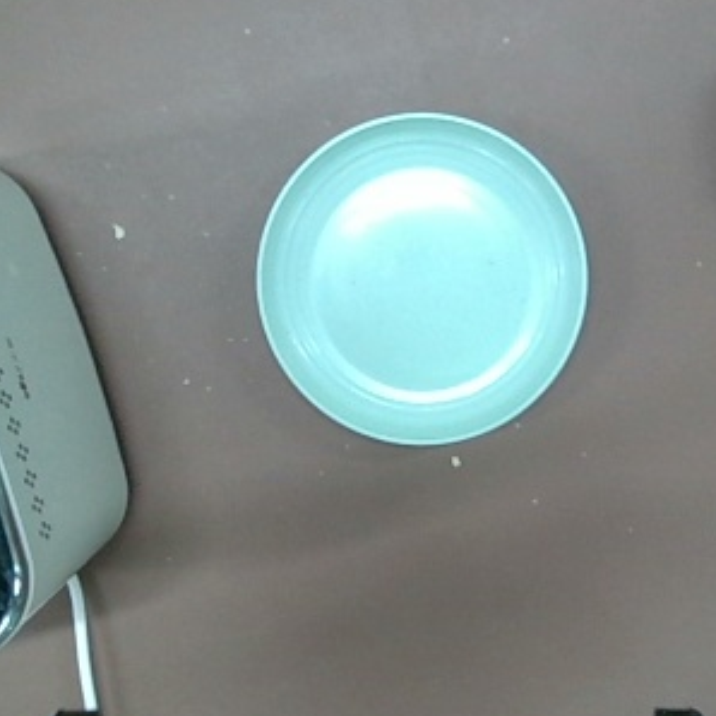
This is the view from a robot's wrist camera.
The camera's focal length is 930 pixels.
**is the blue plate near (424, 258) thinner than 3 inches across
A: No
B: Yes**
A: No

**i need the depth for the blue plate near (424, 258)
A: 11.3 inches
B: 45.8 inches
C: 22.7 inches**
C: 22.7 inches

